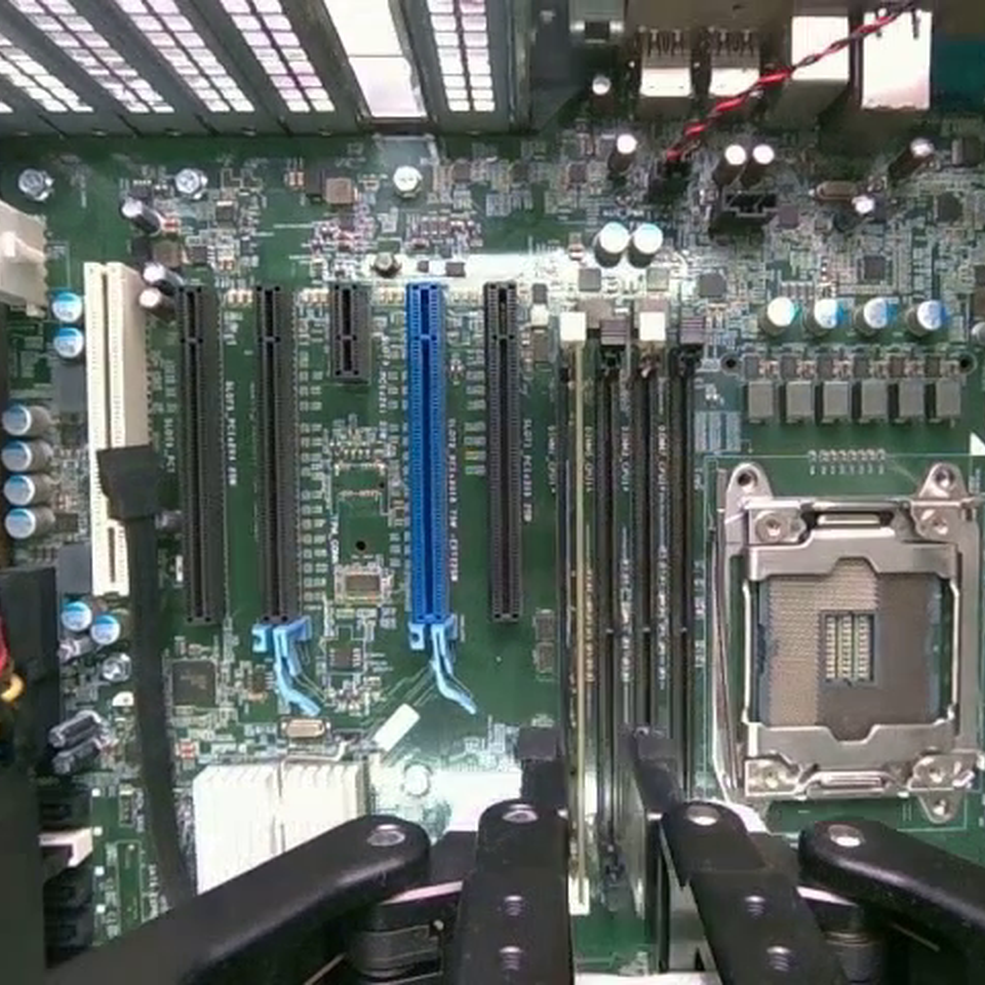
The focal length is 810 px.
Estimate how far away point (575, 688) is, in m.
0.225
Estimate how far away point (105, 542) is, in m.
0.209
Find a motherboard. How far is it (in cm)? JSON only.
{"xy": [360, 493], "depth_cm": 22.4}
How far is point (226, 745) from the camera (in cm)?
22.6
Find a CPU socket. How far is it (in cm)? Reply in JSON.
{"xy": [844, 639], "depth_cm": 22.7}
